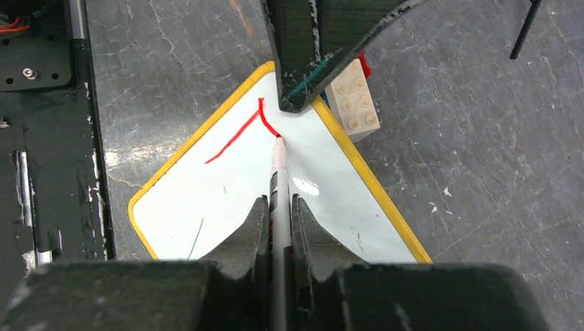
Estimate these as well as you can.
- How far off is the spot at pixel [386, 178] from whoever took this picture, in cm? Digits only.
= 34.3
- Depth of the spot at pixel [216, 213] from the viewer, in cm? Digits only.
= 23.0
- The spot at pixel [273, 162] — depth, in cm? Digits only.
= 17.0
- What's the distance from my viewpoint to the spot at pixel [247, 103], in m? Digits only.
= 0.190
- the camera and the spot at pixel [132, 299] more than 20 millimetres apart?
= Yes
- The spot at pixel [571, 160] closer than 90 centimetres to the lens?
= Yes
